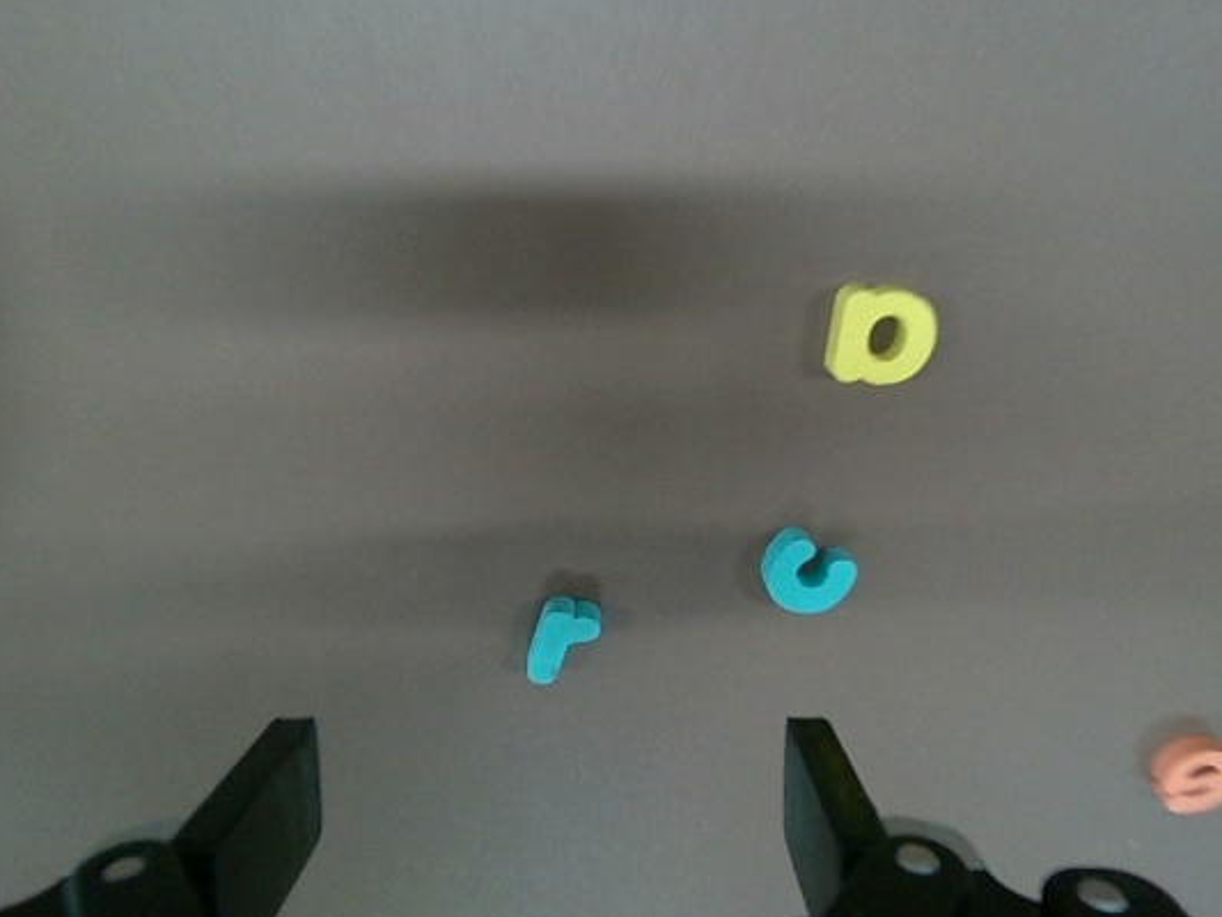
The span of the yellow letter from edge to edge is 2.7 centimetres.
